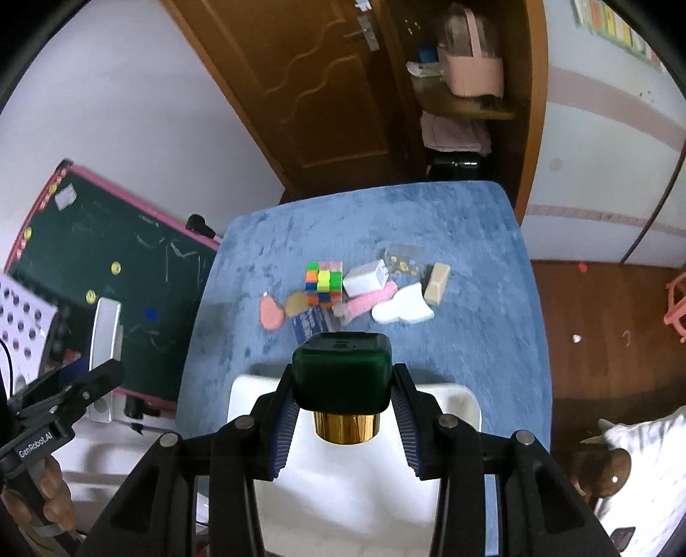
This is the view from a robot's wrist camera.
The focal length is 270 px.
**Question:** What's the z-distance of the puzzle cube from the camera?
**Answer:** Somewhere near 38.0 cm.

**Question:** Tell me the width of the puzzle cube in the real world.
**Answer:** About 5.2 cm, judging by the image.

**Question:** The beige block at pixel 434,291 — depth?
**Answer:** 34.2 cm.

